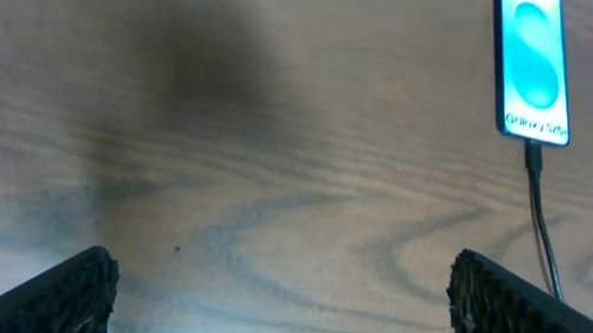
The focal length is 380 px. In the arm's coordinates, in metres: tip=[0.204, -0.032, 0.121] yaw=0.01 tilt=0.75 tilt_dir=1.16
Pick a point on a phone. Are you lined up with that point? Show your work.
Phone: pixel (530, 36)
Going straight down, the gripper lands at: (202, 242)
Error right in the picture ≈ 0.273 m
Error up in the picture ≈ 0.170 m
Picture right, in the arm's axes = (cos(yaw), sin(yaw)) = (cos(0.01), sin(0.01)) = (1.000, 0.010)
Picture up, in the arm's axes = (-sin(yaw), cos(yaw)) = (-0.010, 1.000)
Move = error right × picture right + error up × picture up = 0.273 × (1.000, 0.010) + 0.170 × (-0.010, 1.000) = (0.271, 0.173) m
New position = tip + move = (0.204, -0.032) + (0.271, 0.173) = (0.475, 0.141) m
Distance to move = √(0.271² + 0.173²) = 0.322 m
Lined up (within 0.02 m)? 0.322 ≥ 0.02, so no
